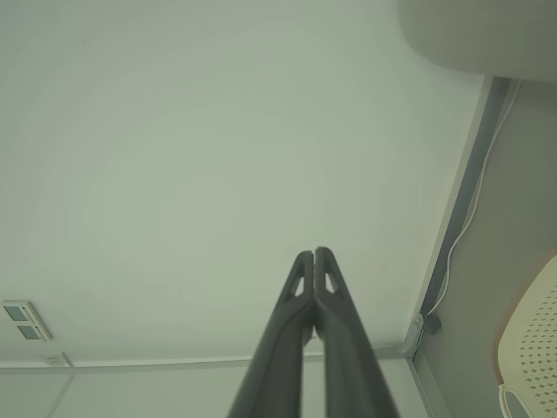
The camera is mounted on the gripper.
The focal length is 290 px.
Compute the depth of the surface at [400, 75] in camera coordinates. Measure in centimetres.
63.1 cm
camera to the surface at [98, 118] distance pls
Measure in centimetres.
65.5 cm
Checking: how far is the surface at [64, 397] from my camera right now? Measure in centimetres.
95.2 cm
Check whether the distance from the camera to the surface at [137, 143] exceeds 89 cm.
nope
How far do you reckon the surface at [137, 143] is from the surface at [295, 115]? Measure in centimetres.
35.4 cm
